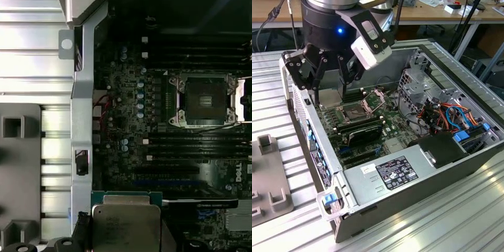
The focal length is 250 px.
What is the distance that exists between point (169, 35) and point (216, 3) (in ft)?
0.275

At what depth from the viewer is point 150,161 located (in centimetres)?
34.3

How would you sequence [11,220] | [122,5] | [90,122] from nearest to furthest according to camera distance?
[90,122], [122,5], [11,220]

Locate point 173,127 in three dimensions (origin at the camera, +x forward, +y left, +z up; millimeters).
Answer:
(348, -65, -3)

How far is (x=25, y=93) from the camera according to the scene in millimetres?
350

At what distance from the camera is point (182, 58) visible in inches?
13.78

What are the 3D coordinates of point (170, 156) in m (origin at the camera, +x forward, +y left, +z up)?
(0.345, -0.061, -0.044)

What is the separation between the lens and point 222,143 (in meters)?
0.350

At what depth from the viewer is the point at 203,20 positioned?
0.316 metres

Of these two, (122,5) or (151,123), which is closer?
(122,5)

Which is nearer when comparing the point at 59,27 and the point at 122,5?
the point at 122,5

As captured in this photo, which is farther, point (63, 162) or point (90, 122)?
point (63, 162)

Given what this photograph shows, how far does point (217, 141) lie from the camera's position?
0.350 m

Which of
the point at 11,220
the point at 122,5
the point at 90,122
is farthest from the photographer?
the point at 11,220

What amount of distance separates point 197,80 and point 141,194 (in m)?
0.234

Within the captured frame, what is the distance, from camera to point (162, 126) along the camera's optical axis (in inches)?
13.66

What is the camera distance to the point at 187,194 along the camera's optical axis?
0.287m

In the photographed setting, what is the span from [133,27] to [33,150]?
0.217 metres

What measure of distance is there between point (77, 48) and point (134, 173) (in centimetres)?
19.3

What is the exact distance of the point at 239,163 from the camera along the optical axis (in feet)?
1.162

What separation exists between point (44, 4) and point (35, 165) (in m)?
0.232

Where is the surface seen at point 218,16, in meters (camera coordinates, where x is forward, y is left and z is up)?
(0.305, -0.109, 0.129)

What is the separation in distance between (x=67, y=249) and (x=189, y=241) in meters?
0.057
